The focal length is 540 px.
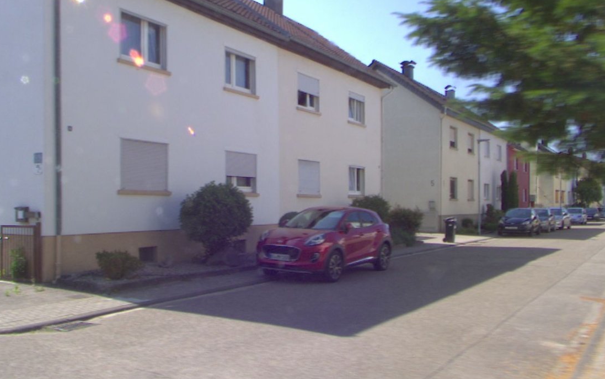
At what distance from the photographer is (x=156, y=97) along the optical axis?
41.7 feet

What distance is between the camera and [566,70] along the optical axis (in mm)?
3659

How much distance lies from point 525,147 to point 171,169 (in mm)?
10019

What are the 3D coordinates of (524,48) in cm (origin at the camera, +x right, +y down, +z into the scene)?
(157, -96, 410)

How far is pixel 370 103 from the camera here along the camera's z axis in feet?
75.5

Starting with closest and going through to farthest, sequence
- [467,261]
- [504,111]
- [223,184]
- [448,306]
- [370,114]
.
1. [504,111]
2. [448,306]
3. [223,184]
4. [467,261]
5. [370,114]

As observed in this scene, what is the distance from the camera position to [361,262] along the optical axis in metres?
12.5

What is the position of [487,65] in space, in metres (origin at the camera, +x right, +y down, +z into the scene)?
(1.36, -0.88, 4.24)

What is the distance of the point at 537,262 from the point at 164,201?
1077cm

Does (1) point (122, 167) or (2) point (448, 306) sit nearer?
(2) point (448, 306)

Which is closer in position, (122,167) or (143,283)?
(143,283)

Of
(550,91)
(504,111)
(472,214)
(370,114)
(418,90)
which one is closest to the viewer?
(550,91)

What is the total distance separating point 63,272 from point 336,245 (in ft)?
18.4

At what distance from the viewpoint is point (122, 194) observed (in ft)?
38.2

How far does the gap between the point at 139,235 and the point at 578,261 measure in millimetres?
13074

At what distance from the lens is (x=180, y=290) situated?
32.9ft

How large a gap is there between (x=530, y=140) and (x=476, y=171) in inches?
1342

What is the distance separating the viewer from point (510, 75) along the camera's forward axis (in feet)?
13.3

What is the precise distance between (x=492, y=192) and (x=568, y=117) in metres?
38.3

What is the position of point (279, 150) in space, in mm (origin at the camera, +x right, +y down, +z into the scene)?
(-748, -1168, 17163)

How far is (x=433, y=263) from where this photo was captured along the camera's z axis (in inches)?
623

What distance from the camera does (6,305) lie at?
26.1 ft
